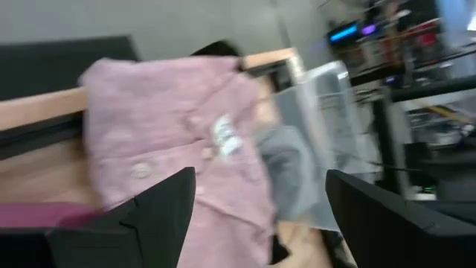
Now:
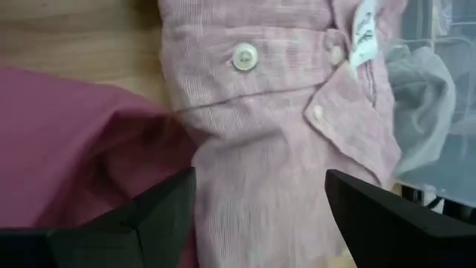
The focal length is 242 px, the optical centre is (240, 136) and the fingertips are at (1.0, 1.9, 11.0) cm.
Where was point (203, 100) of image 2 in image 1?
[118, 199]
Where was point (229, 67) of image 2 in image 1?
[133, 177]
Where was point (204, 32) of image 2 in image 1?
[116, 161]
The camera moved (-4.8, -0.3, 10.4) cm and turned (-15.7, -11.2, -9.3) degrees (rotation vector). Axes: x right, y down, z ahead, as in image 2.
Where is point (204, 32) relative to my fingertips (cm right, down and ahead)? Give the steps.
Same point in image 1: (116, 161)
Lens distortion: small
Corrected for the turn = (116, 161) rotated by (15.7, 11.2, 9.3) degrees = (172, 79)
Shift in y = 79 - 32 = 47 px
Pixels from centre = 79 - 136 = -57 px
Depth = (focal length * move down - pixels from centre * move ahead) / shift = (242 * (-0.3) - (-57) * 10.4) / 47 = (-72.6 - (-592.8)) / 47 = 520.2 / 47 = 11.1 cm
Right of the camera = (x - centre x) * depth / focal length = (204 - 240) * 11.1 / 242 = -1.7 cm
Down from the camera = (y - centre y) * depth / focal length = (32 - 136) * 11.1 / 242 = -4.8 cm
From the fingertips = (right, down, depth) - fingertips = (-1.7, -4.8, 11.1) - (1.0, 1.9, 11.0) = (-2.7, -6.7, 0.1) cm
Is that point where the fingertips would close? no
